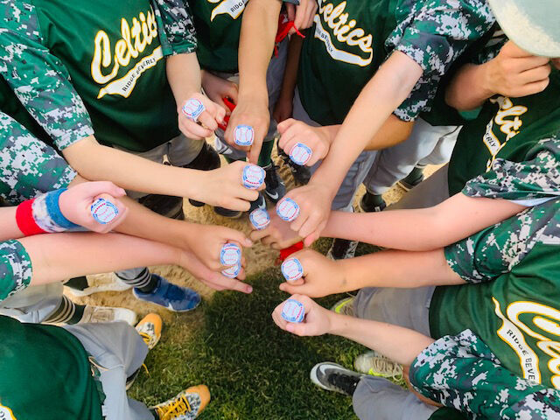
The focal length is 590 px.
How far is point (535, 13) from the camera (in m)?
0.929
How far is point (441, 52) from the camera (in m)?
1.137
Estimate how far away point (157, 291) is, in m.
1.652
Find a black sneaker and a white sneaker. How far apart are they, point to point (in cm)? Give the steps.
Black sneaker: at (204, 164), depth ≈ 171.2 cm
White sneaker: at (100, 285), depth ≈ 170.7 cm
Gap in the image plane ≈ 46.0 cm
Depth gap = 171.2 − 170.7 = 0.5 cm
Total distance = √(gap in the image plane² + depth gap²) = √(46.0² + 0.5²) = 46.0 cm
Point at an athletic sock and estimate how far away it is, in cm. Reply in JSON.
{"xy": [142, 281], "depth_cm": 158.8}
